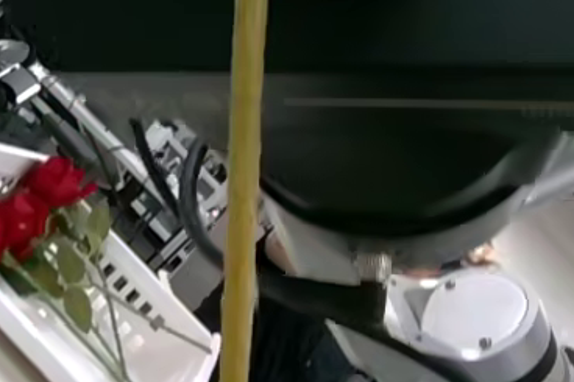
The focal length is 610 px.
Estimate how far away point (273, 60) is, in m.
0.09
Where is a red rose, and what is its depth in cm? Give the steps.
Location: (58, 181)
Edge pixels: (35, 164), (79, 199)
Size in pixels = √((79 − 35)² + (199 − 164)²) = 56 px
Physical size ≈ 7.6 cm
Distance = focal length × physical size ÷ size in pixels = 610 × 7.6 ÷ 56 = 82.8 cm
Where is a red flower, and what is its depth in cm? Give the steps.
Location: (24, 219)
Edge pixels: (18, 191), (33, 248)
Size in pixels = √((33 − 18)² + (248 − 191)²) = 59 px
Physical size ≈ 7.1 cm
Distance = focal length × physical size ÷ size in pixels = 610 × 7.1 ÷ 59 = 73.4 cm
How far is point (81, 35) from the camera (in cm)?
9.6
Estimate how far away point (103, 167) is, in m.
3.61
